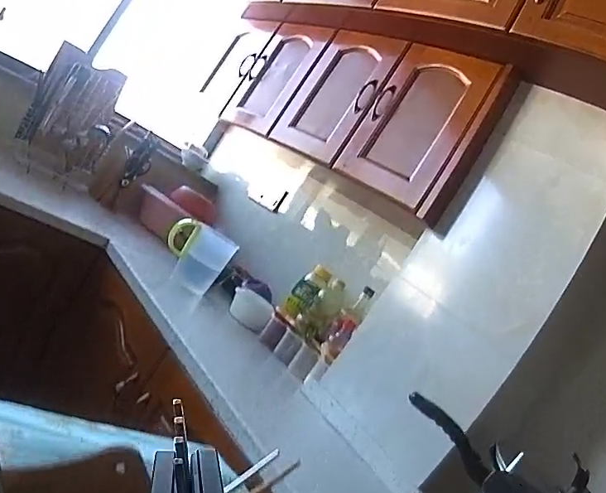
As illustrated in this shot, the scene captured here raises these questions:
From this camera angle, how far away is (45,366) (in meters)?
1.334

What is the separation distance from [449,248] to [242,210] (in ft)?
3.342

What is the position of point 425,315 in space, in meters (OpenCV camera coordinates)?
(0.273, 0.141, 1.096)

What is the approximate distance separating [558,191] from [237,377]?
779 millimetres

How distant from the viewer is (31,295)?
1.252 meters

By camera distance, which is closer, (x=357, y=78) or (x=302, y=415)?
(x=302, y=415)

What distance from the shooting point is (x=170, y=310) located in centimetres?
113.3

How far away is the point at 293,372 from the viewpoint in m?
1.240

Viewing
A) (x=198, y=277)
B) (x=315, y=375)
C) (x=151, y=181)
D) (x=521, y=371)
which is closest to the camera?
(x=521, y=371)

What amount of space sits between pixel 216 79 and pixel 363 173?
981mm

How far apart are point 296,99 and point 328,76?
0.131m

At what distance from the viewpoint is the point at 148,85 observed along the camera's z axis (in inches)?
76.82

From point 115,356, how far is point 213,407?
426 mm

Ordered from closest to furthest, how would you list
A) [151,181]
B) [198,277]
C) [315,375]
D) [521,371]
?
1. [521,371]
2. [315,375]
3. [198,277]
4. [151,181]

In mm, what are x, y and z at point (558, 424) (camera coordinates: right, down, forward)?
(618, 373, 1038)

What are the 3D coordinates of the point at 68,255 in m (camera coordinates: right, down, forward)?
(-0.631, 0.012, 1.284)

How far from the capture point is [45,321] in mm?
1300

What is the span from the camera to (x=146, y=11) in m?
1.837

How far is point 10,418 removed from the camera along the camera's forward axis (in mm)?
497

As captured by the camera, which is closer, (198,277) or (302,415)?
(302,415)

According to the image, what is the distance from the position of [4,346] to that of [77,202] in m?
0.510

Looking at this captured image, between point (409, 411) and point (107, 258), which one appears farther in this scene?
point (107, 258)

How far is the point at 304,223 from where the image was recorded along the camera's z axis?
1.736 m
